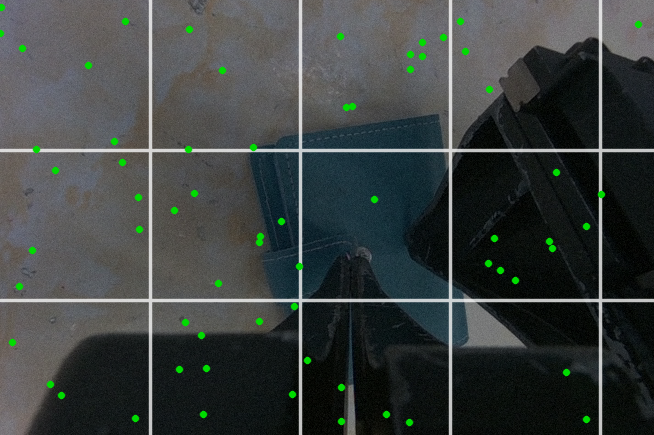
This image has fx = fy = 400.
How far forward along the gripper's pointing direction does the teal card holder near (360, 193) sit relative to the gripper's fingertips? The approach-axis offset between the TCP and the teal card holder near (360, 193) is 2.8 cm.
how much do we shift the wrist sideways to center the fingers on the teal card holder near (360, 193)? The lateral move that lines the hand up with the teal card holder near (360, 193) is 0.3 cm right.
